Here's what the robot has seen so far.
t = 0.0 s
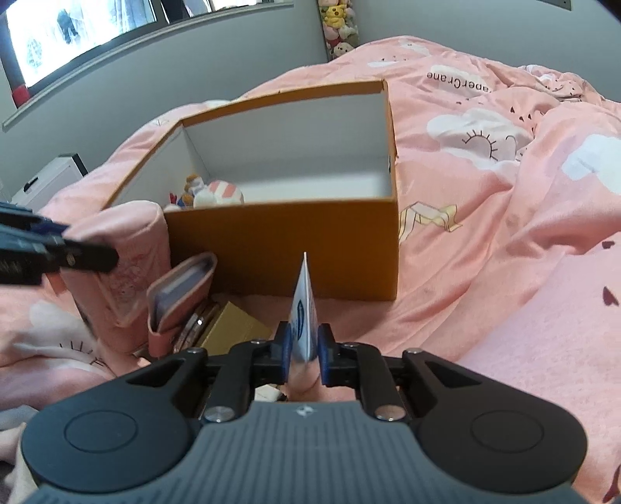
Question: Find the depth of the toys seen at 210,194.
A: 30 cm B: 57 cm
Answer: A

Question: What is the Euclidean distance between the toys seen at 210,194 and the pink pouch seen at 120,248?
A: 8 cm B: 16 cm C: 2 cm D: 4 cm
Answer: B

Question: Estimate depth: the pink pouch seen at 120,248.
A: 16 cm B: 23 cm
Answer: A

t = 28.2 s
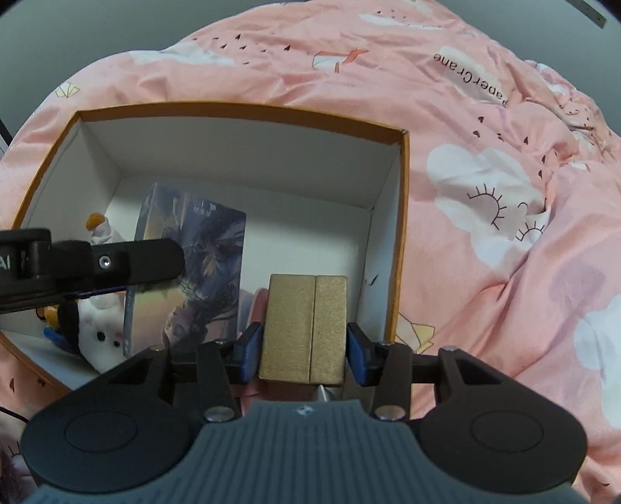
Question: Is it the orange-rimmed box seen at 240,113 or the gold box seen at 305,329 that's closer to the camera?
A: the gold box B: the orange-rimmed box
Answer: A

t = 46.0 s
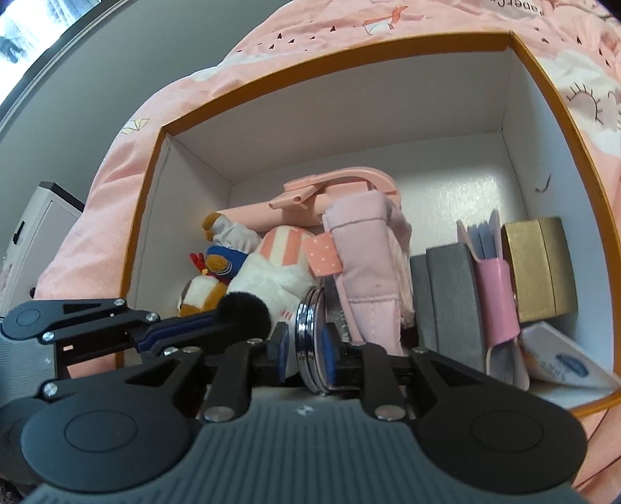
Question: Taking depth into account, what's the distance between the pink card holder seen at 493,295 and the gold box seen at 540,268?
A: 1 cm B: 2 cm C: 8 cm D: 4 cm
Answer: D

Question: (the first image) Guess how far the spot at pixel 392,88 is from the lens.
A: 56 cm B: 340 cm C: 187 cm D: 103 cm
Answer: A

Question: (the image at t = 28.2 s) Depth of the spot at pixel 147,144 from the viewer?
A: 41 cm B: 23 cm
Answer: B

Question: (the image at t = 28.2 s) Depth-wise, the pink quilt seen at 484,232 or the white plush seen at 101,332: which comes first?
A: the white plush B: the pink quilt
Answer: A

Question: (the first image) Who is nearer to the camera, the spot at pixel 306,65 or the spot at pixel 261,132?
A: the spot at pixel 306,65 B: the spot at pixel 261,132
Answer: B

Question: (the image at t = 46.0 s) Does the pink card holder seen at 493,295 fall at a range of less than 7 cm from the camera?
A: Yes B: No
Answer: B

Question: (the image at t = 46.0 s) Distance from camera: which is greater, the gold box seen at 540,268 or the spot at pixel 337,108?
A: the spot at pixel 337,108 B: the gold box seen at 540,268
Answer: A

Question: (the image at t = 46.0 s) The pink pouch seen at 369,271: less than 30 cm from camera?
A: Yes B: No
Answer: A

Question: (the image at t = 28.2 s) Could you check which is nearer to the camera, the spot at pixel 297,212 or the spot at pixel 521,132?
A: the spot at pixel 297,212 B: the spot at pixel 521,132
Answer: A

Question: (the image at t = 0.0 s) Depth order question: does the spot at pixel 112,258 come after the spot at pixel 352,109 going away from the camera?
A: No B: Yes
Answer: A

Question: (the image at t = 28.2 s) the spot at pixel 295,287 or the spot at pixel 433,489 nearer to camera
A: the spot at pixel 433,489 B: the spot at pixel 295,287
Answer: A

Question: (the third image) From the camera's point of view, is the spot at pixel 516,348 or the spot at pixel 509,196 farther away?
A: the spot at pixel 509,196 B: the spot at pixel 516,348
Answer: A

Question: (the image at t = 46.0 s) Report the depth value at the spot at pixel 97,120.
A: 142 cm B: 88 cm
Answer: B

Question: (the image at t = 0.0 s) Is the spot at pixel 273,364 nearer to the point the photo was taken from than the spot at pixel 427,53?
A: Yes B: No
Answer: A

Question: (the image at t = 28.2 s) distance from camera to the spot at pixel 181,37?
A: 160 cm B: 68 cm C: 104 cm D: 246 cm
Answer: C

